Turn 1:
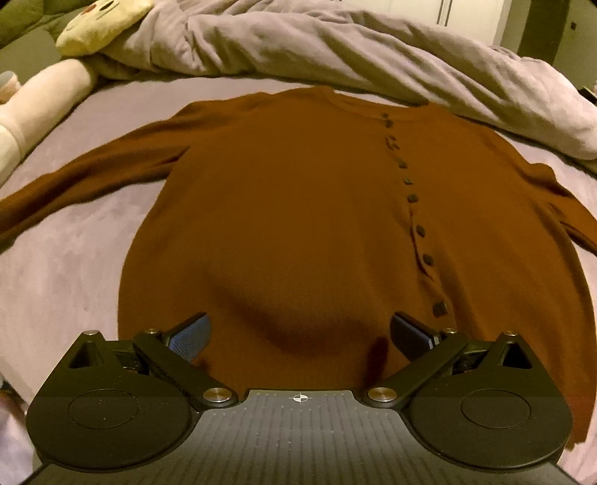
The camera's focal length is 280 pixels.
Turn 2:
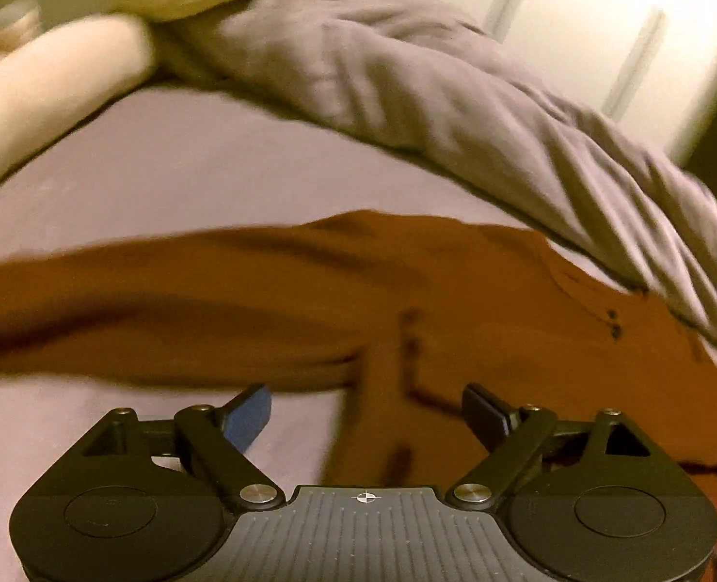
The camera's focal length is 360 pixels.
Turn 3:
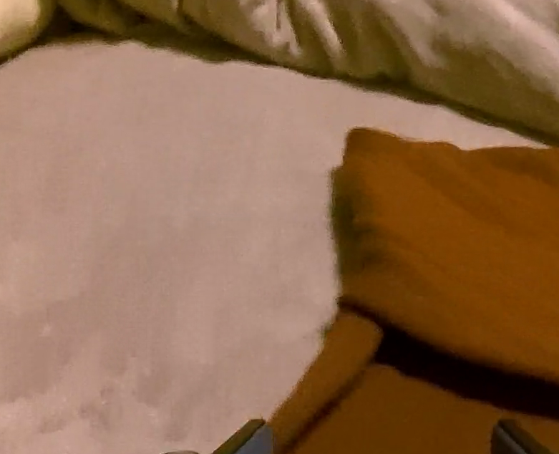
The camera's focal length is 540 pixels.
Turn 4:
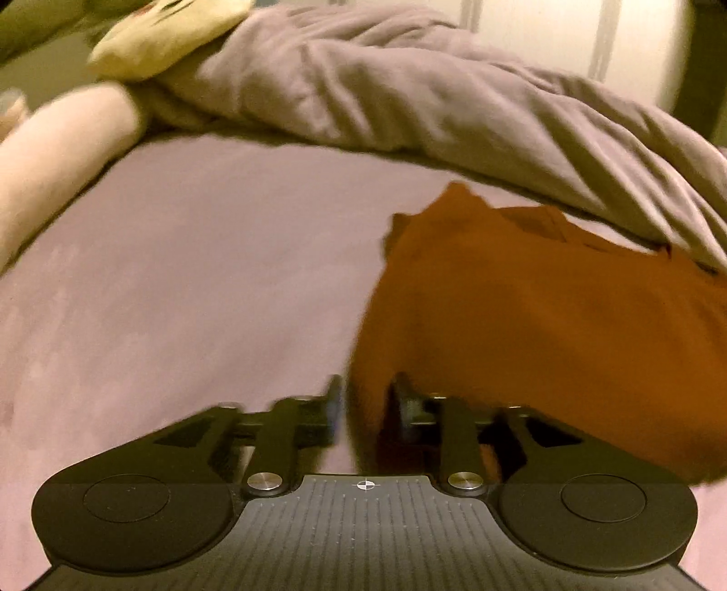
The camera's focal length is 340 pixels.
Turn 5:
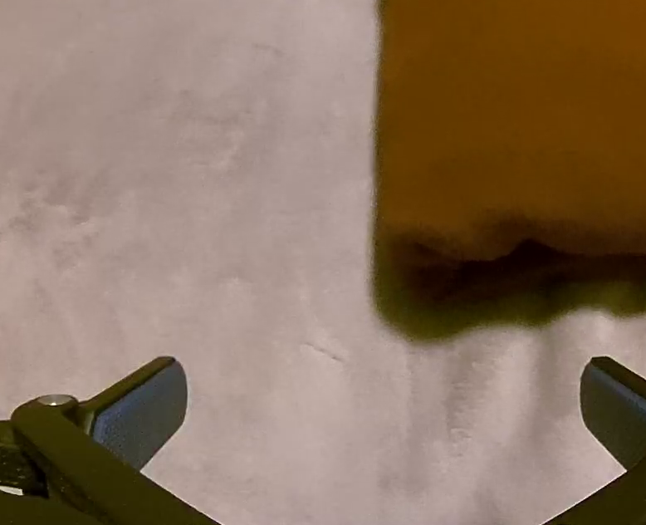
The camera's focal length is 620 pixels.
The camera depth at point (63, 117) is 0.330 metres.
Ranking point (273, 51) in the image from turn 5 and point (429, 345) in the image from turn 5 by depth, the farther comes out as point (273, 51) in the image from turn 5.
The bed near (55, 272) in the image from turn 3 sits 0.255 metres from the camera.
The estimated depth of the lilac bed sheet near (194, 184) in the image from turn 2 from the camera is 0.282 metres.
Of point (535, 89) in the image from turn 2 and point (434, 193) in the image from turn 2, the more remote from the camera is point (535, 89) in the image from turn 2.
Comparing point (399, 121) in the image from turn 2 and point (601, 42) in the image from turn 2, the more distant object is point (601, 42) in the image from turn 2.
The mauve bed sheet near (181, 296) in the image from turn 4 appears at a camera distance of 0.213 metres.
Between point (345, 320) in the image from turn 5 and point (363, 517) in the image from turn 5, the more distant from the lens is point (345, 320) in the image from turn 5.
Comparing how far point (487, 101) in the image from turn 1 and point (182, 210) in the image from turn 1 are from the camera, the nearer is point (182, 210) in the image from turn 1.
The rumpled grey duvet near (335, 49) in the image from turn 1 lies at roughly 0.401 metres from the camera.
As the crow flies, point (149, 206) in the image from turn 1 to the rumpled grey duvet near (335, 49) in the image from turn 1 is 0.405 metres.
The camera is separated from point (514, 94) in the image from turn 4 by 0.314 metres.
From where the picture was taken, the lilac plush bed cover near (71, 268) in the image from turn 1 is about 0.202 metres away.
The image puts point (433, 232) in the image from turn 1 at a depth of 0.221 metres.
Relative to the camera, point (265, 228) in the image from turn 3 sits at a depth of 0.292 metres.
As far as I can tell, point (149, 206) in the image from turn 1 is 0.253 metres from the camera.
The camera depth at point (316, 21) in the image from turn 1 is 0.399 metres.
